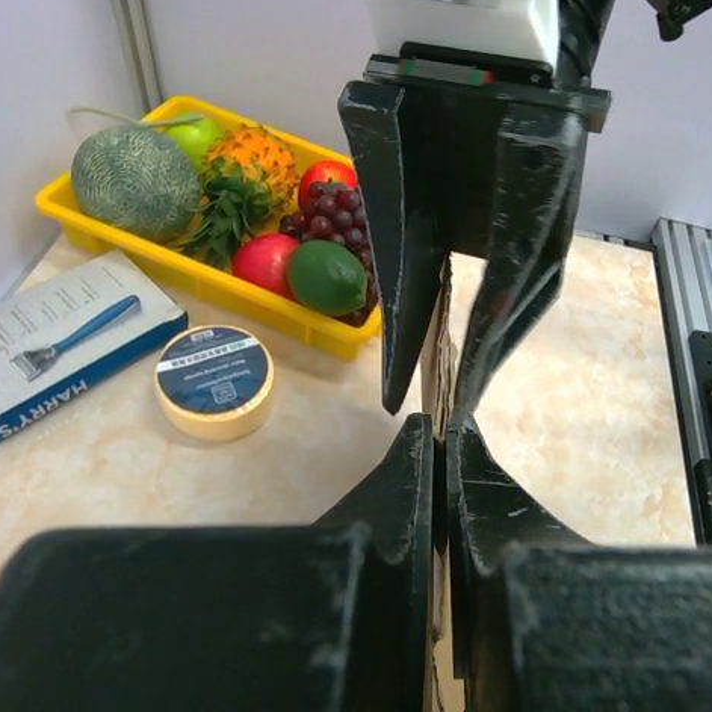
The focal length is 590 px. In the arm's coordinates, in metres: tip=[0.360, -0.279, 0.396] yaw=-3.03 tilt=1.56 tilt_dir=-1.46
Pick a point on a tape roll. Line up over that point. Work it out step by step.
Tape roll: pixel (213, 384)
Spot straight below the gripper: (375, 694)
Offset right in the picture ≈ -0.163 m
Offset up in the picture ≈ 0.228 m
Picture right, in the arm's axes = (cos(yaw), sin(yaw)) = (cos(-3.03), sin(-3.03)) = (-0.994, -0.111)
Picture up, in the arm's axes = (-sin(yaw), cos(yaw)) = (0.111, -0.994)
Move = offset right × picture right + offset up × picture up = -0.163 × (-0.994, -0.111) + 0.228 × (0.111, -0.994) = (0.187, -0.209) m
New position = tip + move = (0.360, -0.279) + (0.187, -0.209) = (0.547, -0.488) m
Distance to move = √(0.187² + (-0.209)²) = 0.280 m
Already lined up (within 0.02 m)? 0.280 ≥ 0.02, so no
